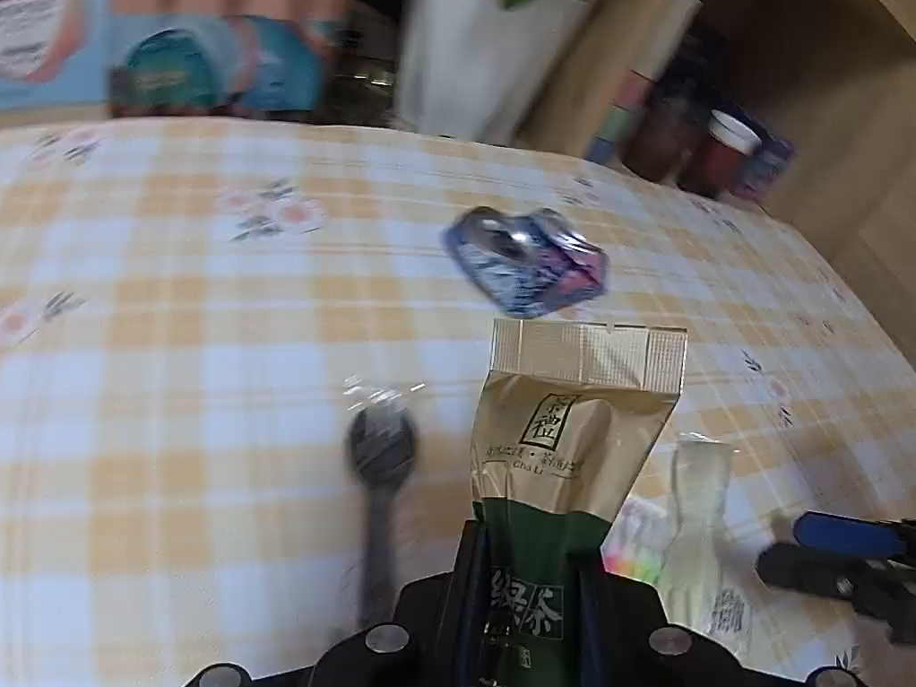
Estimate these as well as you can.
> Would you mind estimating how wide the crushed blue drink can is? No need to be exact.
Approximately 9 centimetres
> I need to know which of the checked tablecloth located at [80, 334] and the gold-and-green tea packet is farther from the camera.
The checked tablecloth
